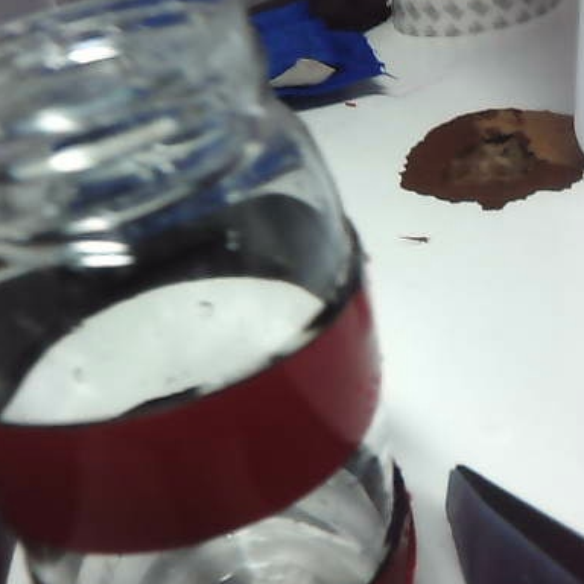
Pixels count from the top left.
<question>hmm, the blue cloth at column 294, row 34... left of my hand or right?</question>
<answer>right</answer>
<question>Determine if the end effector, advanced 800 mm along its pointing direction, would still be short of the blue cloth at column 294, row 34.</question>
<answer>no</answer>
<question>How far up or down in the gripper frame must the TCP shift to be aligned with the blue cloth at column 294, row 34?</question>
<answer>up: 3 mm</answer>
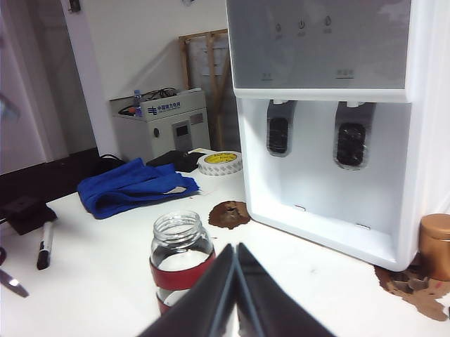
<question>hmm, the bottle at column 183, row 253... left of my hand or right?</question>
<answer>left</answer>
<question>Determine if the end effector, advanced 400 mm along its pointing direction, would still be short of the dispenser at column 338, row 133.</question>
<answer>no</answer>
